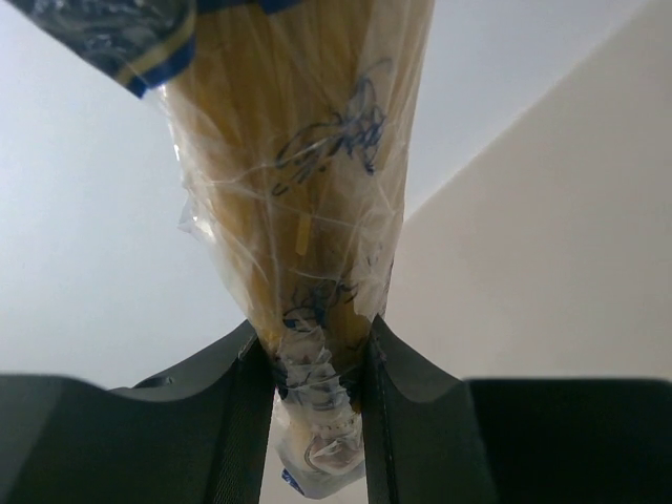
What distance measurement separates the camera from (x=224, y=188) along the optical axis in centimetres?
7.0

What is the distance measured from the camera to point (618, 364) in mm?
494

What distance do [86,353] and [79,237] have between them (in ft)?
0.864

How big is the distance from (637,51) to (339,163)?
0.438 meters

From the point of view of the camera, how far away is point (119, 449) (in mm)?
43

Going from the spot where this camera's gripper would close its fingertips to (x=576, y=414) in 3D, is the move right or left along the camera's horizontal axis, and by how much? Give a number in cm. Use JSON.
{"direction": "right", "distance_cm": 2.5}

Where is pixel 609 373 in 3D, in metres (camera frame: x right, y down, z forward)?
(0.336, 0.144, 0.500)

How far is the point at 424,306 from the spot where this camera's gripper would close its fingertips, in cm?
39.7

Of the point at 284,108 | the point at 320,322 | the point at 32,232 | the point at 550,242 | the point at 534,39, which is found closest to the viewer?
the point at 284,108

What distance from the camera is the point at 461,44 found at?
423 millimetres

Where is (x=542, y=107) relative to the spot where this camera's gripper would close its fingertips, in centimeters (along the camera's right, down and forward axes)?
(21.3, -16.6, 26.1)

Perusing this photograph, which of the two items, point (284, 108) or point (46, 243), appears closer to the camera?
point (284, 108)

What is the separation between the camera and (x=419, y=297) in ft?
1.714

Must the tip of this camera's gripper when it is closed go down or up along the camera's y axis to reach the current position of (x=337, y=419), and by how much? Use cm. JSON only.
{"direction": "down", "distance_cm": 3.1}

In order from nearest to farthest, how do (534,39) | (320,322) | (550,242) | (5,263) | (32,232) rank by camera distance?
(320,322) < (534,39) < (550,242) < (32,232) < (5,263)

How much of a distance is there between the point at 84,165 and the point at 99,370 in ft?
1.398

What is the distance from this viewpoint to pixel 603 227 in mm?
432

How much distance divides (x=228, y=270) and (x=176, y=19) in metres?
0.046

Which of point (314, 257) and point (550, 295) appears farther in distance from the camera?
point (550, 295)

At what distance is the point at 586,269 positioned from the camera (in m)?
0.455

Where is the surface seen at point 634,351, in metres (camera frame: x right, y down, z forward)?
(0.353, 0.112, 0.482)

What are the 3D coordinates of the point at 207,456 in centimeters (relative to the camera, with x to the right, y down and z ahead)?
(-2.0, 3.1, 6.4)

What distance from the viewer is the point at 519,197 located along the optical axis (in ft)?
1.455

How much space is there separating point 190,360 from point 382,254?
48mm

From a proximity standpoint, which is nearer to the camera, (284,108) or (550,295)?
(284,108)

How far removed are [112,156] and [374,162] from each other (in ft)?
1.872

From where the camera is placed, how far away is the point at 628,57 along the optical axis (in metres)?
0.373
